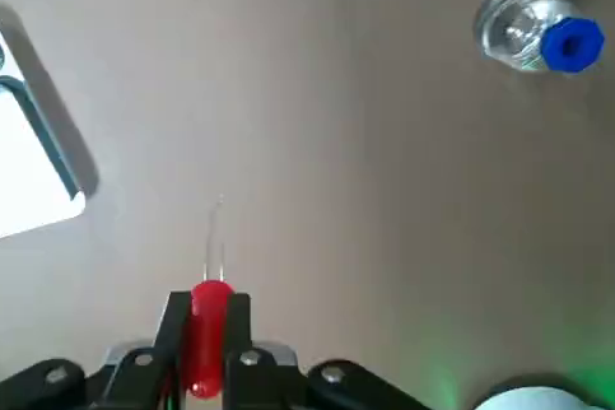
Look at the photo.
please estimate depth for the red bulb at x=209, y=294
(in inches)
6
